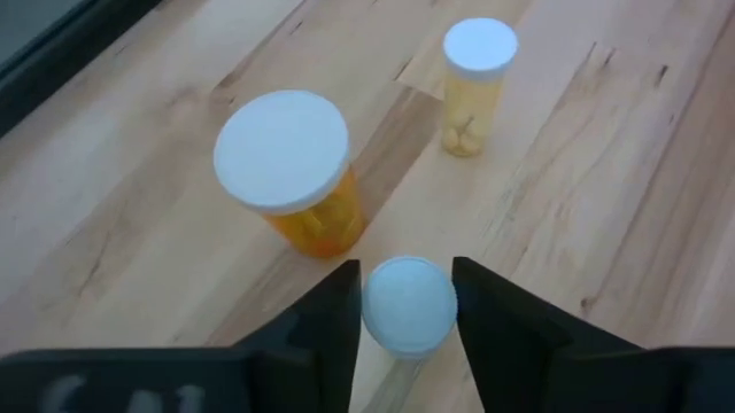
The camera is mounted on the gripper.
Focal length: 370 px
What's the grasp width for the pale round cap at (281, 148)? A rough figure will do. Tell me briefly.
Around 5 cm, I'd say.
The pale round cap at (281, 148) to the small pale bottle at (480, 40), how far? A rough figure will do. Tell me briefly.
8 cm
